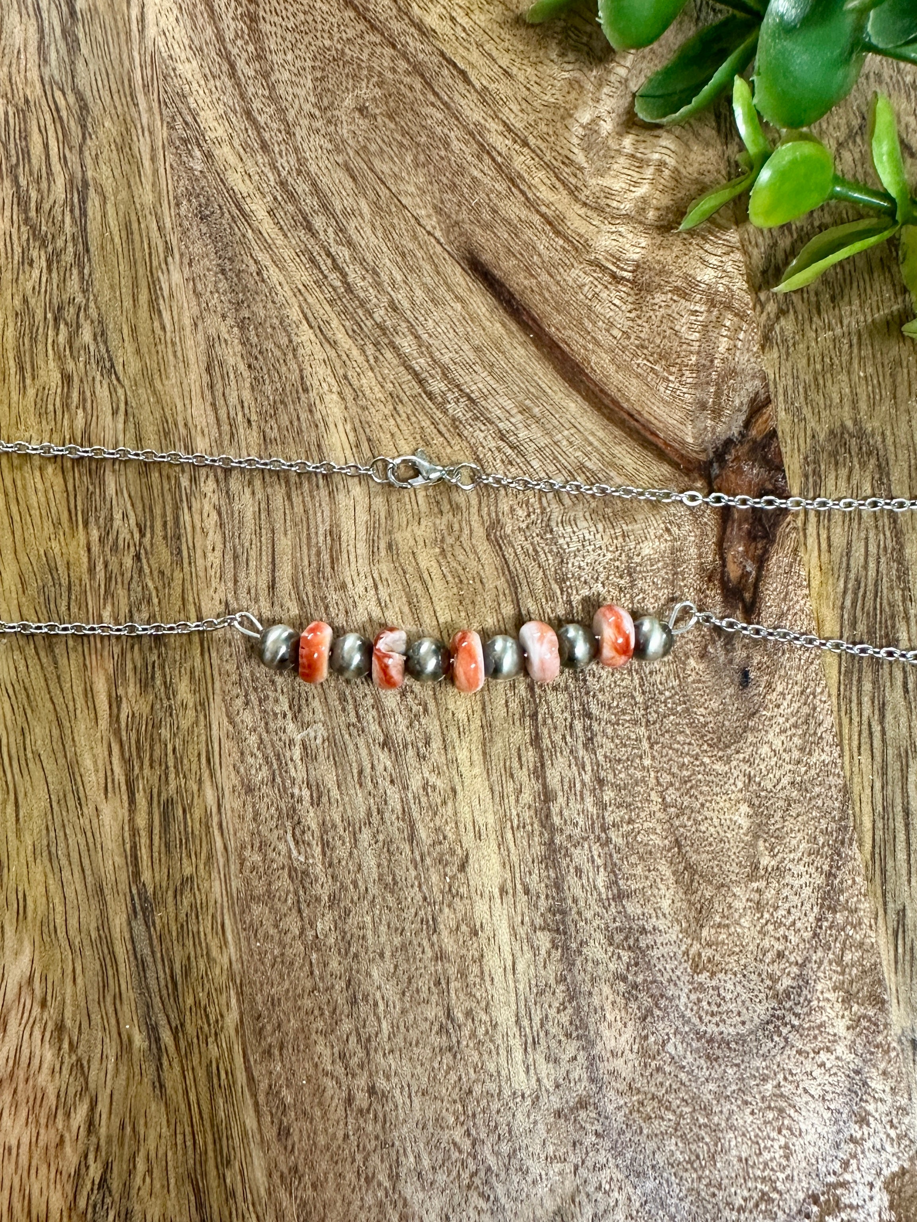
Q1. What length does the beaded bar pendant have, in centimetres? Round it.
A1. 4

